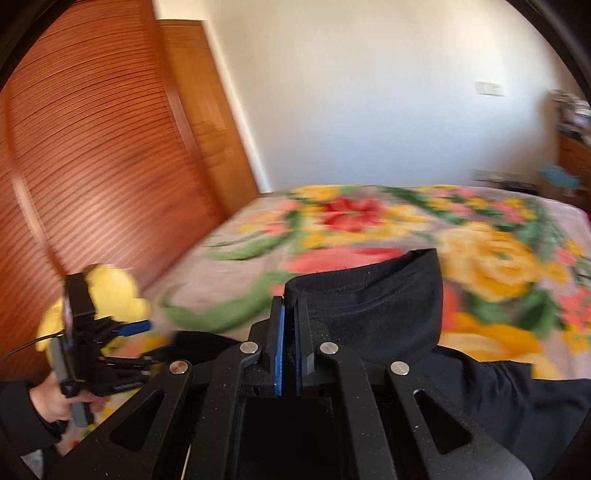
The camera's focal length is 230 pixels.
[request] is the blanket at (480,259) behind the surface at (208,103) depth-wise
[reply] no
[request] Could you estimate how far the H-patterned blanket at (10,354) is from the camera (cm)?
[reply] no H-patterned blanket visible
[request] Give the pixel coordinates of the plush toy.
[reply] (110,288)
